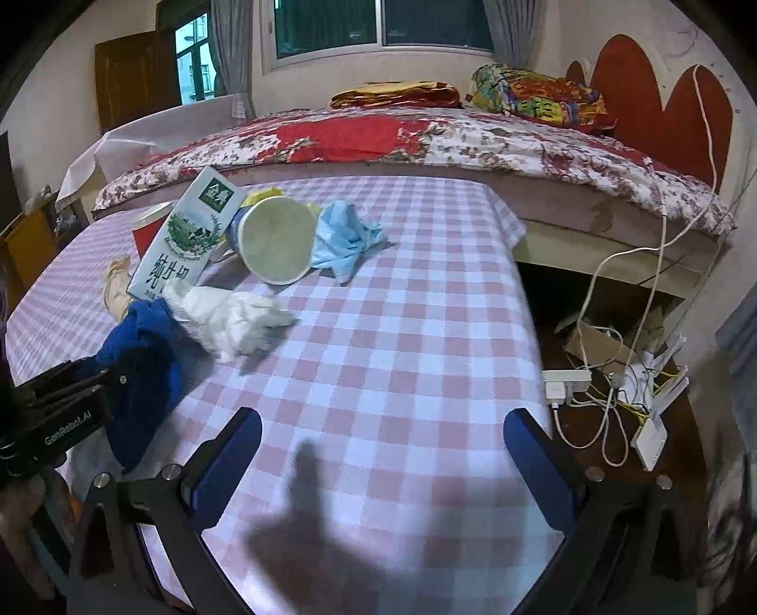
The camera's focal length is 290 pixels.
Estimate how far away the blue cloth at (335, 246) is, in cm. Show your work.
Physical size: about 5.2 cm
Opposite edges: (319, 268), (358, 217)
Size in the image = sqrt((358 - 319)^2 + (268 - 217)^2) = 64 px
Distance = focal length * physical size / size in the image = 290 * 5.2 / 64 = 23.6 cm
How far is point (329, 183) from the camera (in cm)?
41.4
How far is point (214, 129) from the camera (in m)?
1.16
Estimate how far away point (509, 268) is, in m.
0.23
